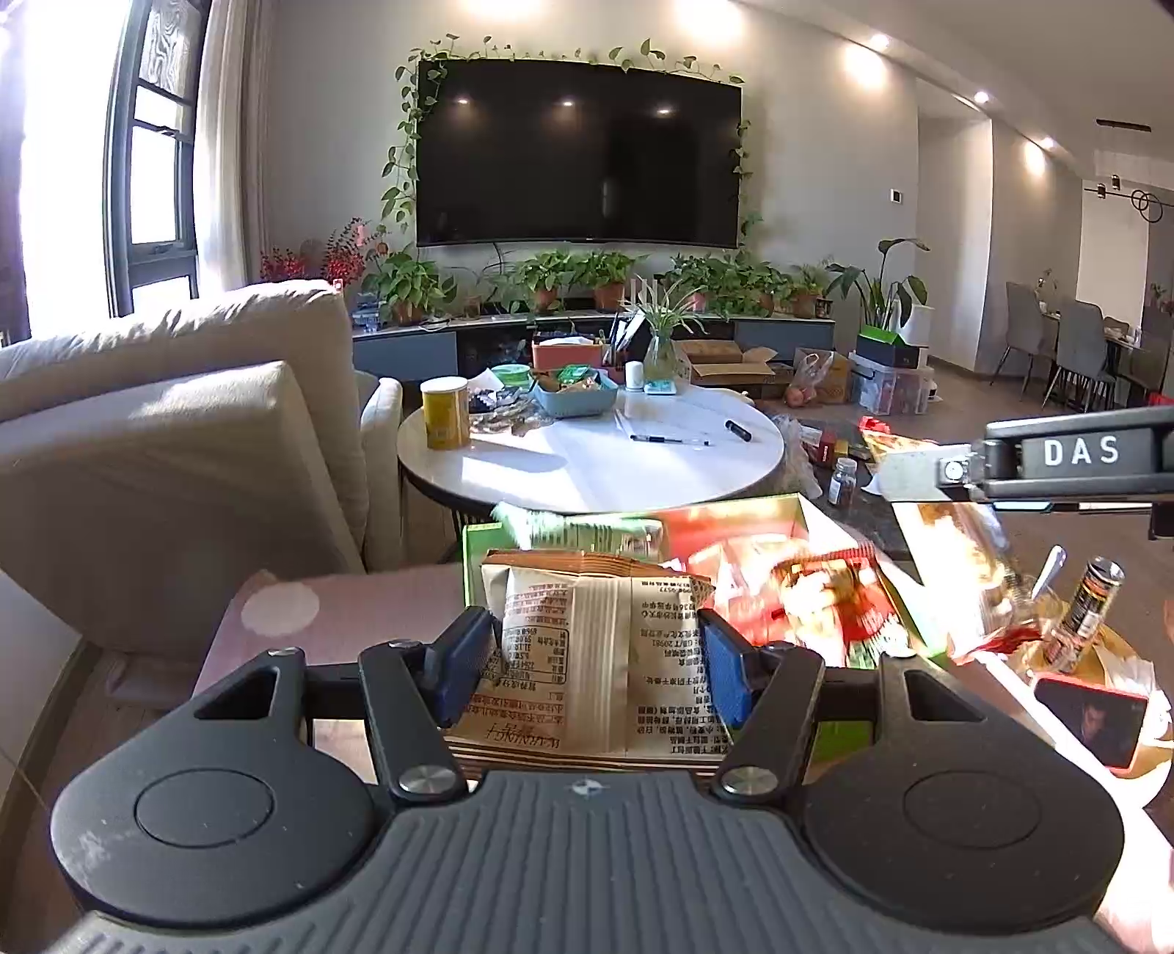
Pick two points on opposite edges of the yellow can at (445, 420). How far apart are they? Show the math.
Physical size ~ 12.9 cm
Edges: (443, 377), (447, 449)
Size in pixels = sqrt((447 - 443)**2 + (449 - 377)**2) = 72 px
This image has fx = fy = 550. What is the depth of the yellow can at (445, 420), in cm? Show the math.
Distance from the camera = focal length * physical size / size in pixels = 550 * 12.9 / 72 = 98.5 cm
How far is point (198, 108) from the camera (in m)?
1.340
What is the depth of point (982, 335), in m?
3.313
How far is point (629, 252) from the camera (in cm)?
248.1
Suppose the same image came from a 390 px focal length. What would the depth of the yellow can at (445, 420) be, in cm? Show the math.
Distance from the camera = focal length * physical size / size in pixels = 390 * 12.9 / 72 = 69.9 cm
